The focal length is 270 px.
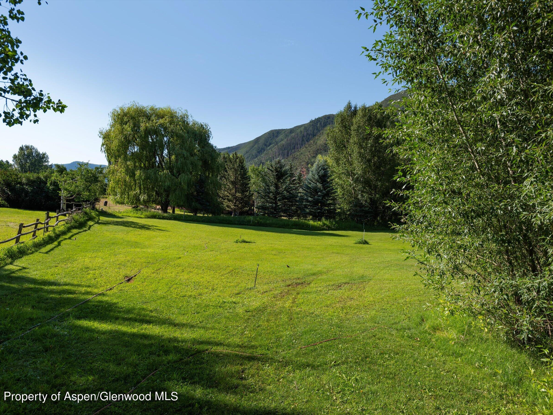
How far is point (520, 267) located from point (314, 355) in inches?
165

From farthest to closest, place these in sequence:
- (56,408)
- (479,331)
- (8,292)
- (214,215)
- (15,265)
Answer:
(214,215) → (15,265) → (8,292) → (479,331) → (56,408)

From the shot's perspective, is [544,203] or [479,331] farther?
[479,331]

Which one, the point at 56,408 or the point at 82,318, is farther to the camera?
the point at 82,318

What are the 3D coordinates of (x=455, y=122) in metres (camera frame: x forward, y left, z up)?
(5.43, -3.57, 1.69)

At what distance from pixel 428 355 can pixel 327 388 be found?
8.18 feet

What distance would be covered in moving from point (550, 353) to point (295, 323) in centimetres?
478

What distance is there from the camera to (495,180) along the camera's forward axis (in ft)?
16.4

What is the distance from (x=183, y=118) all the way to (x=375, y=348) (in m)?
36.0

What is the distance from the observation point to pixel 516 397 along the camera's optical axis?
4265 millimetres

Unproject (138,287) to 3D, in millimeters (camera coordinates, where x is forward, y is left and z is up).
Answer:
(8774, 4489, -2586)

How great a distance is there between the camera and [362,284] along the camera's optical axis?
1038 cm

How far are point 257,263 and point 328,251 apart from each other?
6.52m

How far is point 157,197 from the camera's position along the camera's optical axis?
34.3 metres

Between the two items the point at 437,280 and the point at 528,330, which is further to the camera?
the point at 437,280

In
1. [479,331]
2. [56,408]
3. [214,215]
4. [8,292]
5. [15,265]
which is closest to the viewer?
[56,408]

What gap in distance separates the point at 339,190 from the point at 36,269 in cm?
3571

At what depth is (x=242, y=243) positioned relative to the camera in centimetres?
1897

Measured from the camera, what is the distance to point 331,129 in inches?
1724

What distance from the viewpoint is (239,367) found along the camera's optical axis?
481 cm

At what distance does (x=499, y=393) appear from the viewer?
4.37 m

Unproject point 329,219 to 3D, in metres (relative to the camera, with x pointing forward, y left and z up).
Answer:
(38.32, -7.42, -1.74)

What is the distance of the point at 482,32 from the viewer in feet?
16.7
